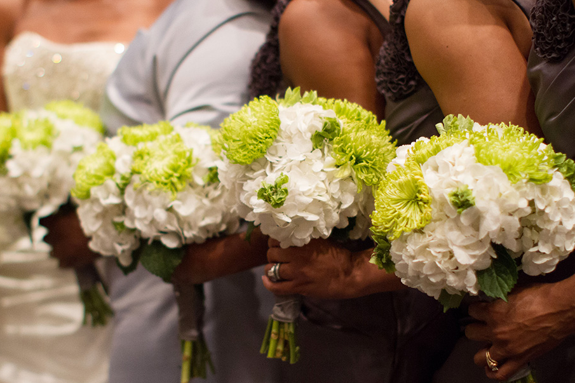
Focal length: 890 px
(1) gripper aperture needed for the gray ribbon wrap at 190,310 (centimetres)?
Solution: Probably around 4 cm.
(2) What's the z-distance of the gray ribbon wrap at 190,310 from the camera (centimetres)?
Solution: I'd estimate 127 cm.
